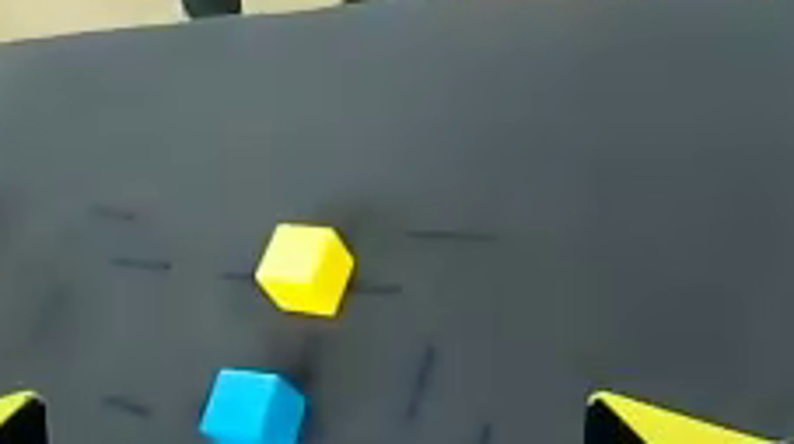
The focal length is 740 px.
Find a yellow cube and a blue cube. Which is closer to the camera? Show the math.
Yellow cube: at (306, 267), depth ≈ 32.7 cm
Blue cube: at (253, 417), depth ≈ 28.1 cm
Compare the depths: 28.1 < 32.7
Closer: blue cube
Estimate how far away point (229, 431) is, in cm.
28.2
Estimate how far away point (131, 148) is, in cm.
49.1
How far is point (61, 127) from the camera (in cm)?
54.8
